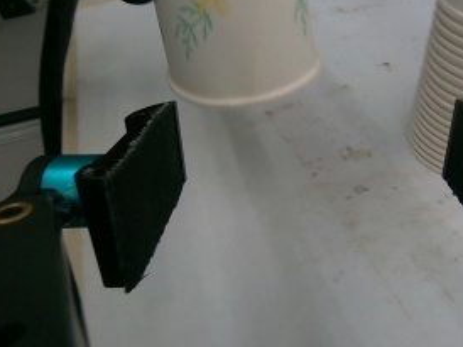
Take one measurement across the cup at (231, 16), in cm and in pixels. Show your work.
True size ~ 5.7 cm
Edges: (161, 31), (307, 2)
Apparent size = sqrt((307 - 161)**2 + (31 - 2)**2) = 149 px
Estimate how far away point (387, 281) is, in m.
0.183
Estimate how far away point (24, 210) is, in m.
0.067
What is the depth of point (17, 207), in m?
0.068
